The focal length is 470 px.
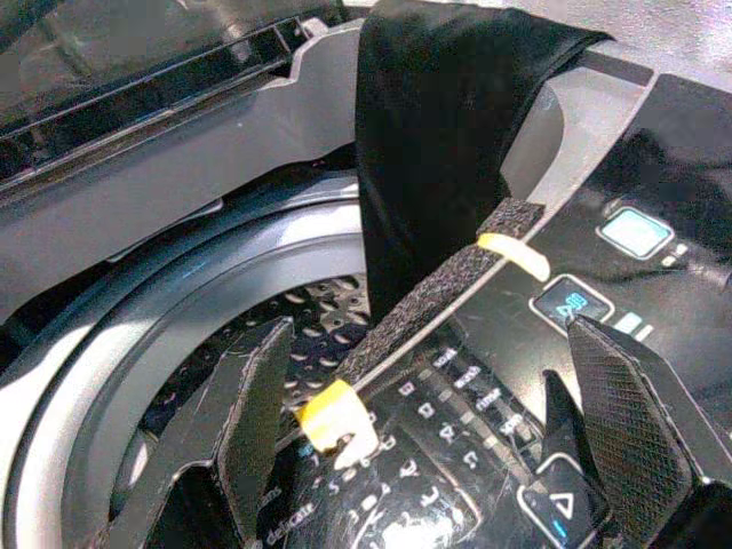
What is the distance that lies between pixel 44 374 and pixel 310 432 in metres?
0.305

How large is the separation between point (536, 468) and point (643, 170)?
11.7 cm

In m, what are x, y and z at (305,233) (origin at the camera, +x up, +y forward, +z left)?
(0.037, 0.439, 0.067)

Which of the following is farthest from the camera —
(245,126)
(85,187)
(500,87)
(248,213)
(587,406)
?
(248,213)

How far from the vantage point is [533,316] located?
13.4cm

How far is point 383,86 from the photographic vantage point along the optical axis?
0.329 metres

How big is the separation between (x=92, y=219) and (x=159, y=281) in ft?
0.304

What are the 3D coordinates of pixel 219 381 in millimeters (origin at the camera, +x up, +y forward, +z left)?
(-19, 82, 28)

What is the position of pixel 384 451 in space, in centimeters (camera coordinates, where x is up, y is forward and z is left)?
(-4.4, 11.6, -0.2)

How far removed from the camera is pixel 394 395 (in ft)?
0.407

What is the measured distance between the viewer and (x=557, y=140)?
0.677 feet

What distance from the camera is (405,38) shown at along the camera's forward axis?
309 millimetres

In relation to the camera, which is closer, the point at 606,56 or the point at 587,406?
the point at 587,406

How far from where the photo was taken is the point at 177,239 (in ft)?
1.349

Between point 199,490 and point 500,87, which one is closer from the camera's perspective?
point 199,490

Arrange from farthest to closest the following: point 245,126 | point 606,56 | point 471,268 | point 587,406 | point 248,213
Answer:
point 248,213 → point 245,126 → point 606,56 → point 471,268 → point 587,406

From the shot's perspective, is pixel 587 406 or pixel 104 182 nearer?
pixel 587 406

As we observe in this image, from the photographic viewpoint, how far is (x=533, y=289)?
0.139m

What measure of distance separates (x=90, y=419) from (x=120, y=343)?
0.199 ft

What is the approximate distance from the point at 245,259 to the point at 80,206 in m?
0.148

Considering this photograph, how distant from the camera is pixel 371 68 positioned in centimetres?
33.4

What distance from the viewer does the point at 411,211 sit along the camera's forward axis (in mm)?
346

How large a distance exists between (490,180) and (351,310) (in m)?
0.298
